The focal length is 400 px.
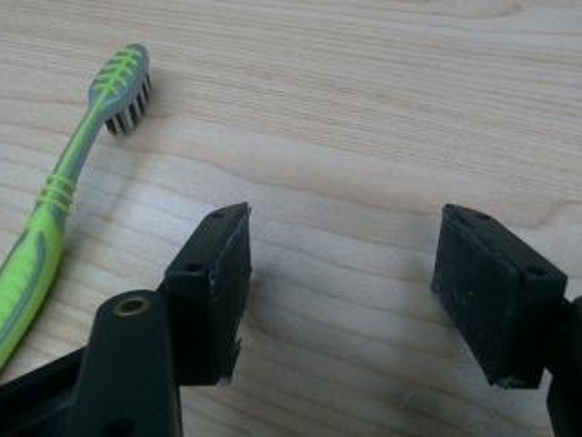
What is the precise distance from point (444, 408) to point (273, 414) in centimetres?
4.1

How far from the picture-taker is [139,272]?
0.115 m

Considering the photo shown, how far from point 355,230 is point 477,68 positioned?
86mm

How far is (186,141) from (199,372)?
0.293ft

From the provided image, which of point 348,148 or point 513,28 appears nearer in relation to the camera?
point 348,148

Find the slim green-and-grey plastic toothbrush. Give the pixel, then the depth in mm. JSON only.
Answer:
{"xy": [48, 208], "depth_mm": 110}

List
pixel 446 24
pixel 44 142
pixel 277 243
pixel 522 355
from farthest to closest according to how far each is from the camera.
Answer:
pixel 446 24 > pixel 44 142 > pixel 277 243 > pixel 522 355

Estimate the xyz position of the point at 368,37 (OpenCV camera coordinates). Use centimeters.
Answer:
(3.2, -7.4, 16.0)

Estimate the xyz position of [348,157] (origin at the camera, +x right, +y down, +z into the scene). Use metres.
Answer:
(0.019, -0.020, 0.131)

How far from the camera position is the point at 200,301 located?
0.221 feet

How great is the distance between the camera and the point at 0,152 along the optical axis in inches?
5.55

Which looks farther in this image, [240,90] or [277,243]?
[240,90]

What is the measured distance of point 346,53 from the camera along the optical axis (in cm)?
15.6

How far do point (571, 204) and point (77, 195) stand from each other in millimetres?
156

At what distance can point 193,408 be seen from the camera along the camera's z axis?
0.097m

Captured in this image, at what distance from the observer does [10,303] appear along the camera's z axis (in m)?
0.101

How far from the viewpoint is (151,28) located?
17.0 cm

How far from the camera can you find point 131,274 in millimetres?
115
